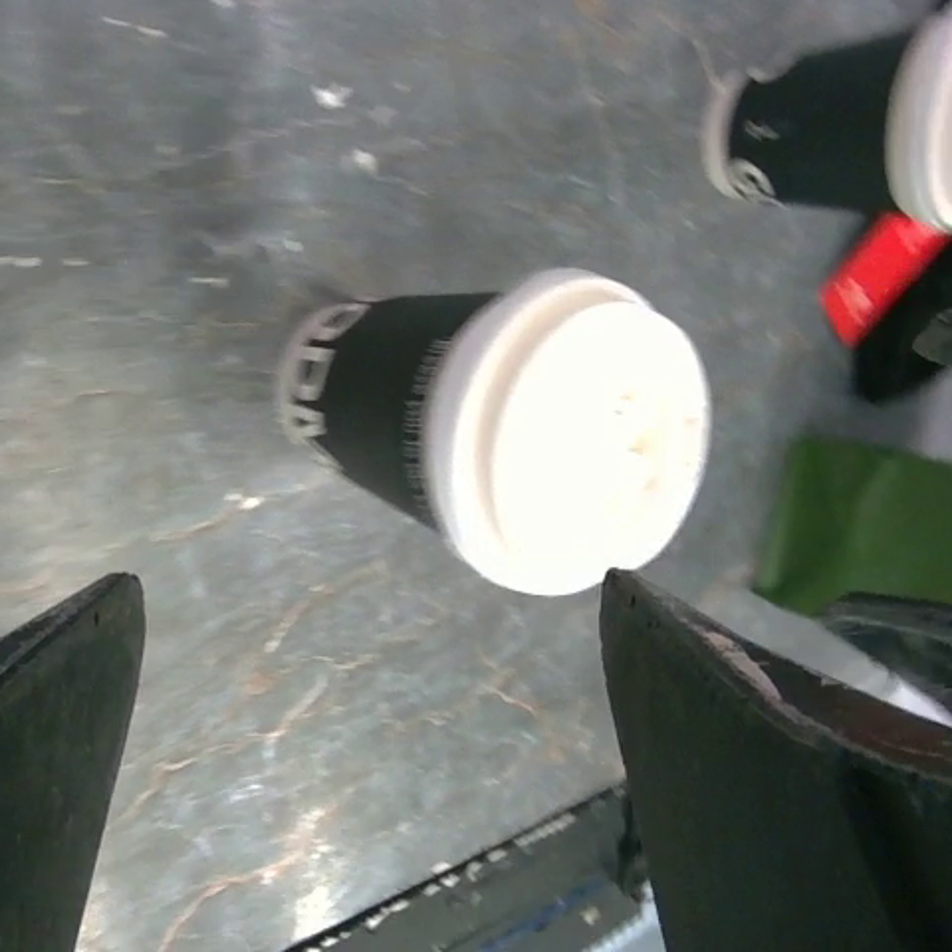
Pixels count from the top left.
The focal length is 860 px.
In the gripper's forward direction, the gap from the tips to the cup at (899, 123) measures 245 millimetres.
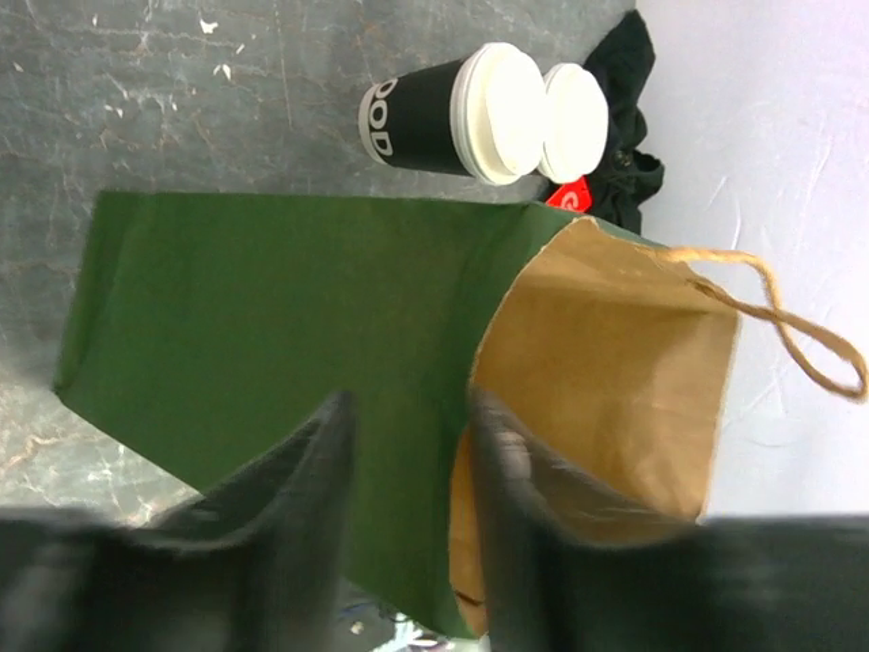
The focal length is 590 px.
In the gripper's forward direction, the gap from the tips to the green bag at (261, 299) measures 56 millimetres.
